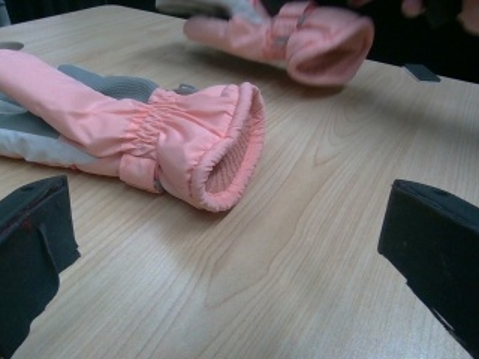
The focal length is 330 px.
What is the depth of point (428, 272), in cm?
7.6
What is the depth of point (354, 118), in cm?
27.0
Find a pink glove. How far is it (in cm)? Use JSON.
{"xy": [316, 38], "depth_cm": 26.9}
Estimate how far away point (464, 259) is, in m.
0.067
